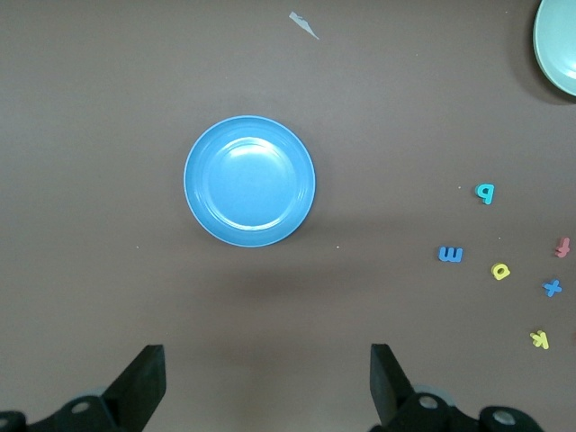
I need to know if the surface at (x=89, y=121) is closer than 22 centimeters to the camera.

nope

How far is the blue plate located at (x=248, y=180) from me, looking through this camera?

Estimated at 54.1 centimeters.

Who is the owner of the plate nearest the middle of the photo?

The photo does not show who owns that plate, so I cannot tell.

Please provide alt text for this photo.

A blue plate and scattered colourful letters lie on a grey-brown surface, with two black gripper parts at the bottom edge and part of a pale turquoise dish at the top right.

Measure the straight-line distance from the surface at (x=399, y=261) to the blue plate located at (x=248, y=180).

27.6 centimeters

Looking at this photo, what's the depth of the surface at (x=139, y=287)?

57.8 centimeters.

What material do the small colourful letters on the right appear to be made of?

Plastic or foam, apparently.

